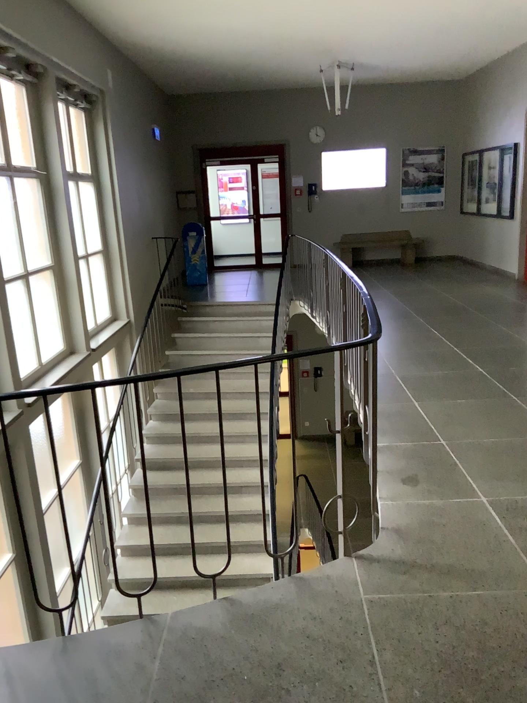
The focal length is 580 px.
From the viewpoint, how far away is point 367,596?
2178 millimetres

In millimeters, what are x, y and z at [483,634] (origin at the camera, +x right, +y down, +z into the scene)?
(745, 981, 1967)

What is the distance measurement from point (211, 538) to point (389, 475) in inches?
49.4

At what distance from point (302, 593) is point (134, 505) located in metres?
0.72

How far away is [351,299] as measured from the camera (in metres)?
4.01

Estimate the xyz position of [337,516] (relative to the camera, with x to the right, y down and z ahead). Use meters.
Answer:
(0.32, 0.73, 2.45)

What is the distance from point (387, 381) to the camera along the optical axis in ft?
15.0

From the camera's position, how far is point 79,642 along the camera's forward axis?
2.01 m

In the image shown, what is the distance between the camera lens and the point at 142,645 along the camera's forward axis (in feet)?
6.51

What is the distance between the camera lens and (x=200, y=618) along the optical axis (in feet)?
6.87

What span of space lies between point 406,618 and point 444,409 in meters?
2.13

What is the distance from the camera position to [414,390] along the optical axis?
4.37 meters

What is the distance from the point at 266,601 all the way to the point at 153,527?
0.51 meters

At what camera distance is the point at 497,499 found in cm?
280

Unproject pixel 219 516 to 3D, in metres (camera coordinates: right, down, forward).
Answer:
(-0.16, 0.65, 2.20)

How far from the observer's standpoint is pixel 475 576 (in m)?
2.25
